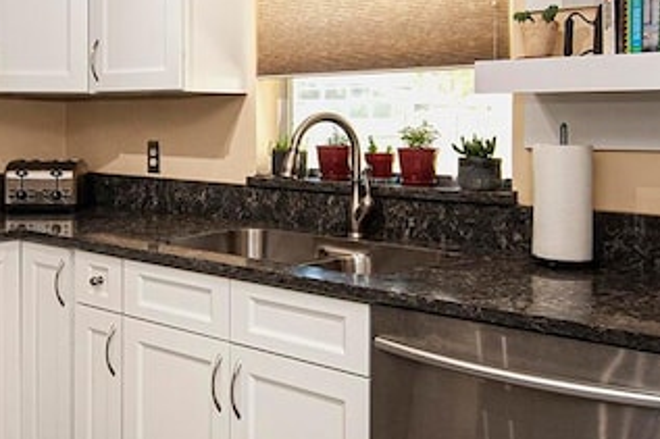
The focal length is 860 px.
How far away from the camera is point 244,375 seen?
2.26m

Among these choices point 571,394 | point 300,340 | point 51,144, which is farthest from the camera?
point 51,144

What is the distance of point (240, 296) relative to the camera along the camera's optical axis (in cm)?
224

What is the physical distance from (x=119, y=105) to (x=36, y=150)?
0.45 metres

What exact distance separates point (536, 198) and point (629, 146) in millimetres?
272

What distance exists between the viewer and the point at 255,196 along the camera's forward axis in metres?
3.08

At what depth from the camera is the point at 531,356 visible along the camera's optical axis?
5.75 feet

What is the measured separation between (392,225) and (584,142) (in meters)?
0.64

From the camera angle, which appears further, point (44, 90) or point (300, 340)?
point (44, 90)

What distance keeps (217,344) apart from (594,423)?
1003mm

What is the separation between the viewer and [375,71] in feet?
9.03

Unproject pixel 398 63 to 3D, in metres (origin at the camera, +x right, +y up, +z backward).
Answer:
(0.21, 0.49, -2.69)

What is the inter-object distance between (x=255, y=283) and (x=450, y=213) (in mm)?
687

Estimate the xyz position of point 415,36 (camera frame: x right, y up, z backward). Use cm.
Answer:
(26, 56, -265)

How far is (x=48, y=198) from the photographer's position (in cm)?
327

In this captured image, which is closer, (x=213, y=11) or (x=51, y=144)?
(x=213, y=11)

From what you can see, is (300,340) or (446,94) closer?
(300,340)

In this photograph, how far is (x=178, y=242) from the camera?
265 cm

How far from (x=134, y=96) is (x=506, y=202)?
5.16 ft

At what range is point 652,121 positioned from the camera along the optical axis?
2228 mm

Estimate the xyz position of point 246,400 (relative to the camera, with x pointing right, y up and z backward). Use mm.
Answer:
(-220, -470, -2259)

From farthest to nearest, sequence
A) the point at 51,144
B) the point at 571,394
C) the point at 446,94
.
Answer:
1. the point at 51,144
2. the point at 446,94
3. the point at 571,394

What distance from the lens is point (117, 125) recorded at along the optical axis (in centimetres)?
352
